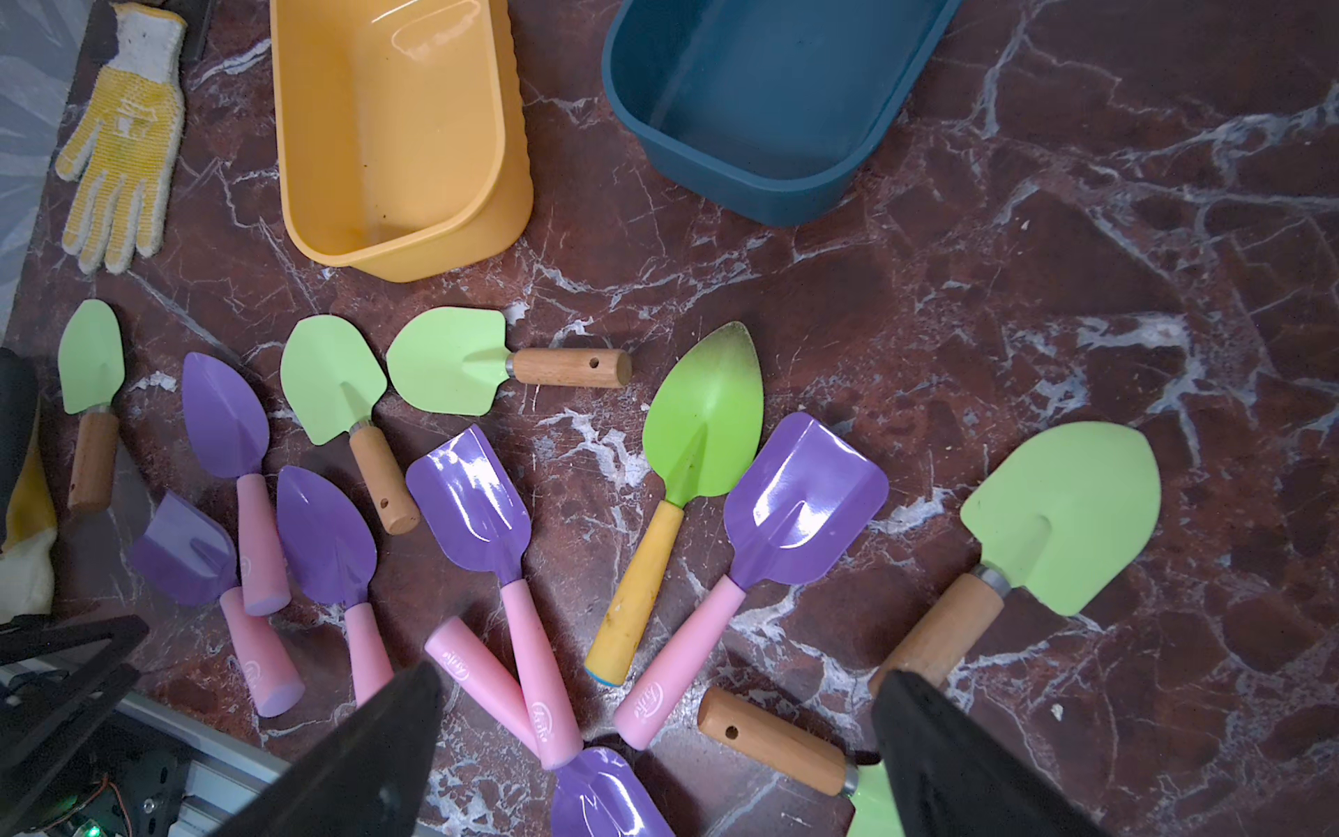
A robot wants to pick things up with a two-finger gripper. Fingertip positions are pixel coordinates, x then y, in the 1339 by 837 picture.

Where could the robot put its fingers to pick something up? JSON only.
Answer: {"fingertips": [[719, 488], [829, 583]]}

